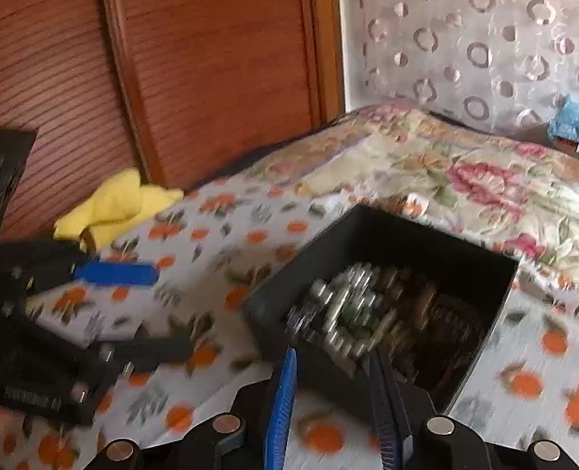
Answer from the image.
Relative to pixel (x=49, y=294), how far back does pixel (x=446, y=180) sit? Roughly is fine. 59 centimetres
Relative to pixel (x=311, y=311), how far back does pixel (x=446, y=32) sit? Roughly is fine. 135 centimetres
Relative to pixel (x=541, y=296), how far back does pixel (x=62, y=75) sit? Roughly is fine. 14 centimetres
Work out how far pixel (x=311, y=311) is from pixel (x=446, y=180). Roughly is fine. 85 centimetres
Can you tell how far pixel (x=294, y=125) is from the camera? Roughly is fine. 127 centimetres
